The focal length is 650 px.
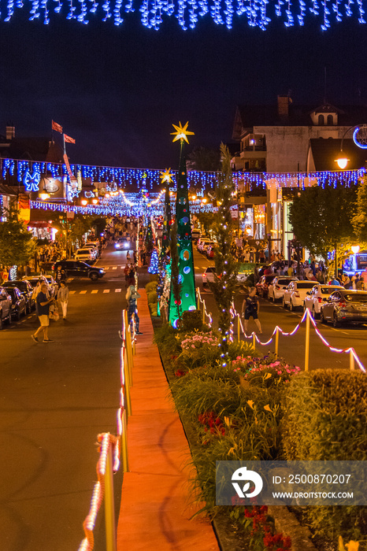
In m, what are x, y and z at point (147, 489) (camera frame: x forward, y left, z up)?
(6.79, 0.37, -2.24)

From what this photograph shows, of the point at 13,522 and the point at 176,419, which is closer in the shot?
the point at 13,522

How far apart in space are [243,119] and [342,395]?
218ft

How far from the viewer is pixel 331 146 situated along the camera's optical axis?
5359cm

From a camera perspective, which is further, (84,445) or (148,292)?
(148,292)

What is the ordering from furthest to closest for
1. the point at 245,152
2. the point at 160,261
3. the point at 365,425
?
the point at 245,152 → the point at 160,261 → the point at 365,425

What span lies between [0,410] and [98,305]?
2260 cm

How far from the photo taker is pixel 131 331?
19.5 meters

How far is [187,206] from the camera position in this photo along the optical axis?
60.7 feet

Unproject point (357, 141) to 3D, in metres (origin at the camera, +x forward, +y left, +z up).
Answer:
(35.81, -9.63, 7.41)

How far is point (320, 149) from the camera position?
53.2 meters

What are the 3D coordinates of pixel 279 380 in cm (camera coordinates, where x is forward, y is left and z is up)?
(863, -127, -140)

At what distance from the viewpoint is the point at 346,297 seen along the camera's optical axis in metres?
23.7

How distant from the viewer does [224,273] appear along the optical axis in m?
11.1

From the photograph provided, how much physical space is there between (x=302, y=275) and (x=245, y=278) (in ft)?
12.6

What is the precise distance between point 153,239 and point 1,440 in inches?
2680

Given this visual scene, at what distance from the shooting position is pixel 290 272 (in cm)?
4131

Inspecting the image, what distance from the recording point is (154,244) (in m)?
63.5

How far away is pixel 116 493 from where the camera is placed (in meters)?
7.09

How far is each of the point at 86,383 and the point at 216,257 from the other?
182 inches

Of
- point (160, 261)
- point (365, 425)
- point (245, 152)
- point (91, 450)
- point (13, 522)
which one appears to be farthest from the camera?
point (245, 152)

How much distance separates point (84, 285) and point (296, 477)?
4405 centimetres

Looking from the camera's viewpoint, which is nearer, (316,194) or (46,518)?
(46,518)
